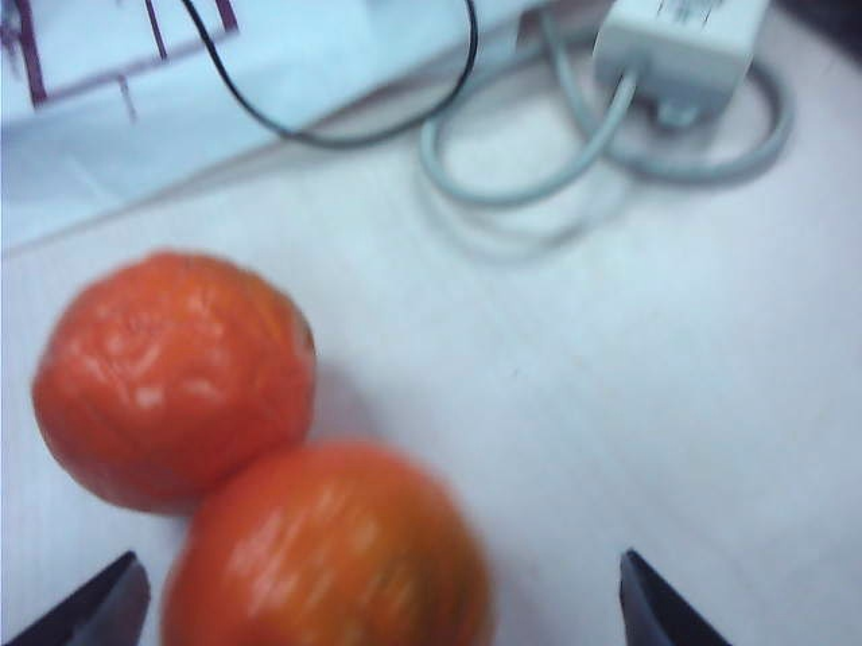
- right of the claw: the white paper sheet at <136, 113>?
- no
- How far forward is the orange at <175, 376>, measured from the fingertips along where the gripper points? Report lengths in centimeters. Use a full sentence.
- Moving straight along its axis, the tool tip reaches the level of the orange at <175, 376> after 5.7 cm.
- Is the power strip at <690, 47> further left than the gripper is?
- no
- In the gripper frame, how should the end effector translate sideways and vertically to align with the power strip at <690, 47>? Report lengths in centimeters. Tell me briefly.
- Go 9.9 cm right and 4.9 cm up.
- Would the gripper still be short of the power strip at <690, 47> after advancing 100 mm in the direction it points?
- yes
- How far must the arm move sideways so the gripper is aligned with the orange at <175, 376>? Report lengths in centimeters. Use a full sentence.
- The arm's lateral step to align the jaws with the orange at <175, 376> is 5.6 cm left.
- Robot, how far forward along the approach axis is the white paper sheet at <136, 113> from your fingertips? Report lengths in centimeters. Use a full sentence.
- Measured along the approach axis, the fingertips are short of the white paper sheet at <136, 113> by 20.5 cm.
